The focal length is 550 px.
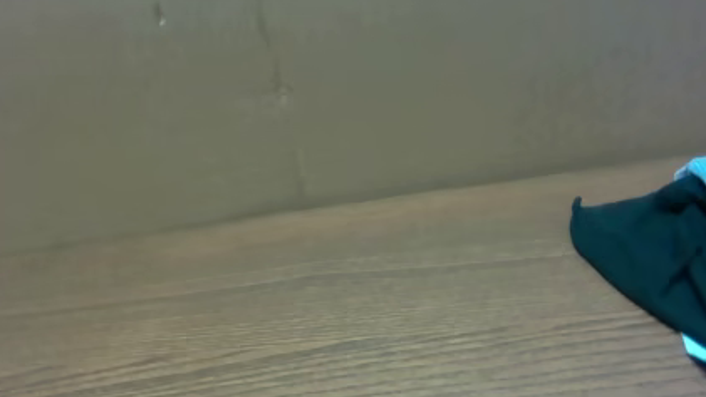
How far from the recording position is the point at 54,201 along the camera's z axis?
64.1cm

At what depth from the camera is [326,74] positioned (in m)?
0.579

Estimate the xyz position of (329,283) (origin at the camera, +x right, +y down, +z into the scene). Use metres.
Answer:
(-0.022, 0.077, 0.484)

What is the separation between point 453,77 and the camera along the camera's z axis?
1.915 ft

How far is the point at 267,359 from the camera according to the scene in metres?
0.398

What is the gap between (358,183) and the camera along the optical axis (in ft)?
2.076

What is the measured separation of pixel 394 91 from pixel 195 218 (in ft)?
0.919

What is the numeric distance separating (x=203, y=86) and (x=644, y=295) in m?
0.448

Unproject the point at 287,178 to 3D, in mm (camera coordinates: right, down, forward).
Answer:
(-77, -23, 630)

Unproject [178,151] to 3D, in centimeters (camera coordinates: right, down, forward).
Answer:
(-20.2, -5.4, 61.4)

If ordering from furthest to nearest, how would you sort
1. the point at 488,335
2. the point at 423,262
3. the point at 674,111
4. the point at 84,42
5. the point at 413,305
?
the point at 674,111
the point at 84,42
the point at 423,262
the point at 413,305
the point at 488,335

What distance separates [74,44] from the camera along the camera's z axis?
55.8 centimetres

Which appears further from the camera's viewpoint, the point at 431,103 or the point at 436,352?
the point at 431,103

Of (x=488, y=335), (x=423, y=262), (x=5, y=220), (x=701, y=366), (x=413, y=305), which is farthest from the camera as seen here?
(x=5, y=220)

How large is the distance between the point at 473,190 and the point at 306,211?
18.9 centimetres

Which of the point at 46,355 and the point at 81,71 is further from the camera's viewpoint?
the point at 81,71

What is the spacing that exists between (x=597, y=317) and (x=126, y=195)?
1.687ft

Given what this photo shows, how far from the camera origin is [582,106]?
59.8 centimetres

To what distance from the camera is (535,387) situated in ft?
1.107

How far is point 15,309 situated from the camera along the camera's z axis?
0.532 m

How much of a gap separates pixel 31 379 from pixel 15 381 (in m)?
0.014

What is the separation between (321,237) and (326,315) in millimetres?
143

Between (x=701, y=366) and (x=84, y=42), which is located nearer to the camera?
(x=701, y=366)
